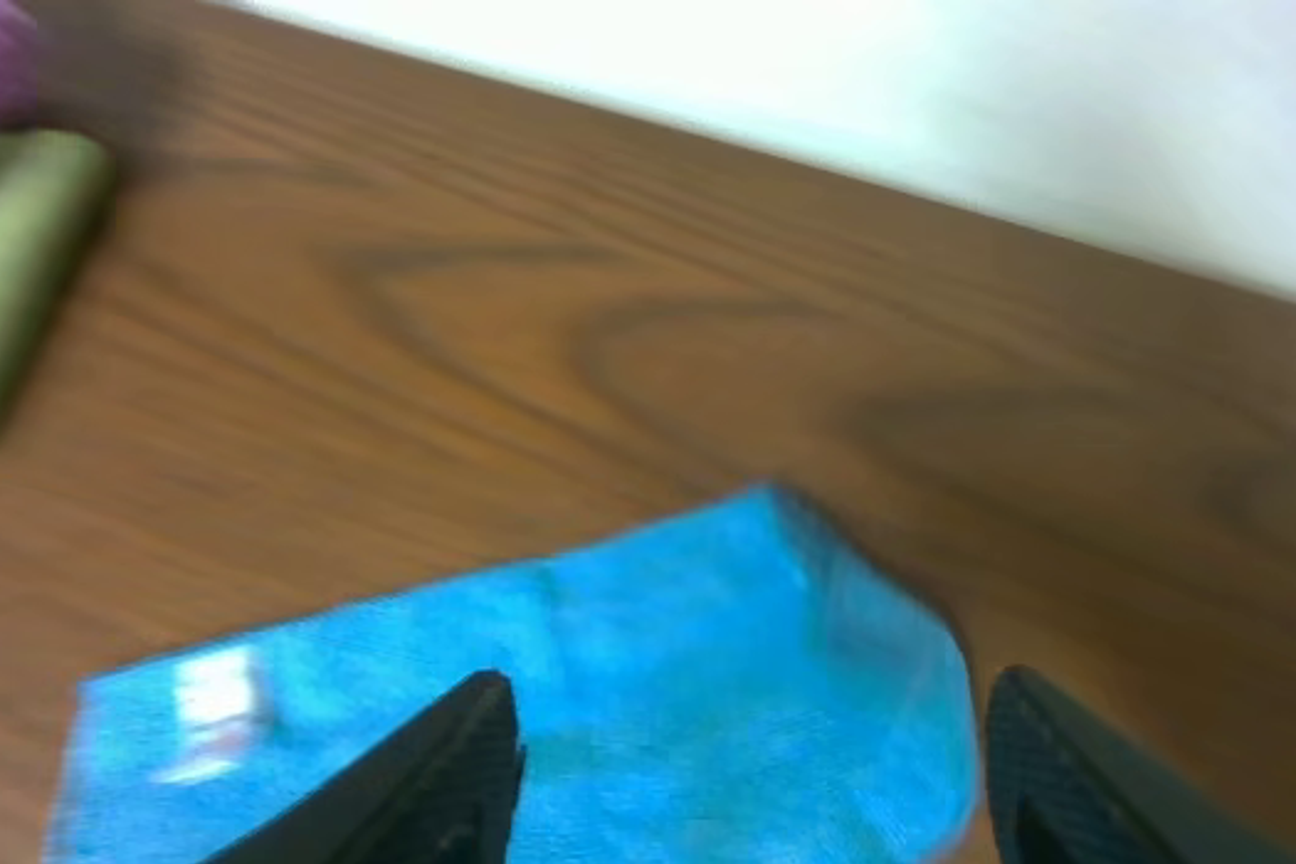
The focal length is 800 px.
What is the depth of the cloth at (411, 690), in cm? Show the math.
Real size ≈ 28.3 cm
Endpoints: (83, 693), (969, 686)
Apparent size = √((969 − 83)² + (693 − 686)²) = 886 px
Distance = focal length × real size / apparent size = 800 × 28.3 / 886 = 25.6 cm
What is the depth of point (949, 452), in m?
0.29
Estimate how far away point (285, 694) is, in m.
0.25
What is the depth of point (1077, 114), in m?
0.30
